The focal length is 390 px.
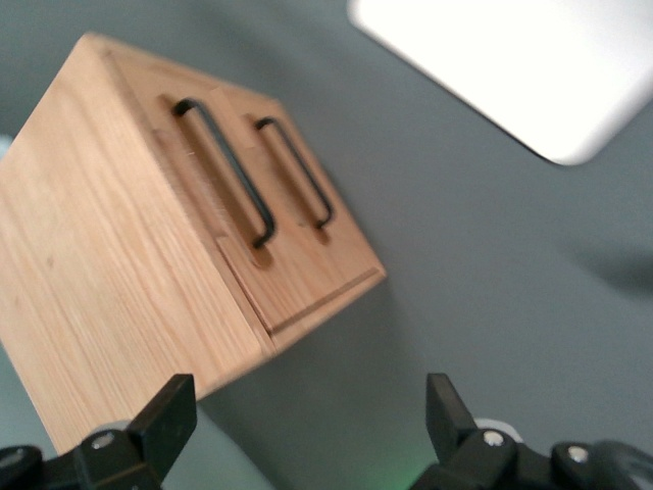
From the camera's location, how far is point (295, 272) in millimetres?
402

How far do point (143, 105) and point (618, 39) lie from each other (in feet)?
1.718

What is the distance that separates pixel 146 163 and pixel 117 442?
275 millimetres

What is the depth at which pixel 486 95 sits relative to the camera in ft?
1.693

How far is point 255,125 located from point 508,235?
36.9cm

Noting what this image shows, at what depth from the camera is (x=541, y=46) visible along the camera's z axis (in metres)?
0.482

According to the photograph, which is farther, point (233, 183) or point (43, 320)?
point (43, 320)

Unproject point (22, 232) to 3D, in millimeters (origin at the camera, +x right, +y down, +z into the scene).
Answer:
(-327, -14, 413)

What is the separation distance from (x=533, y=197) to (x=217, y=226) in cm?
40.2

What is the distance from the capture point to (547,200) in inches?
19.85

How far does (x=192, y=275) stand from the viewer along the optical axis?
0.323 m

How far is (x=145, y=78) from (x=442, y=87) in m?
0.375

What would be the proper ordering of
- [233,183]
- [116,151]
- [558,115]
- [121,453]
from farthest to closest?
[558,115] > [233,183] > [116,151] > [121,453]

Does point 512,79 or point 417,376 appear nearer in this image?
point 512,79

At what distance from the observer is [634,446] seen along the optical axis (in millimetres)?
501

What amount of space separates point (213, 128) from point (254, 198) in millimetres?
79

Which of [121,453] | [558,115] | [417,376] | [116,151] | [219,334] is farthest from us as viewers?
[417,376]

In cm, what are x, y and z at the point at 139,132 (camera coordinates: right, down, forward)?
(-16.2, -9.6, 32.9)

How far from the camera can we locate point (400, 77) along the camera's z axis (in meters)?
0.558

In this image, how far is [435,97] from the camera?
54.3 centimetres

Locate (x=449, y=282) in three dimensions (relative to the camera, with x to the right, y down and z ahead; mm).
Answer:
(172, 53, 571)

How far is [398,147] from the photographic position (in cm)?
57.4

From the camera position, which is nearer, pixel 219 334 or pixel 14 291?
pixel 219 334
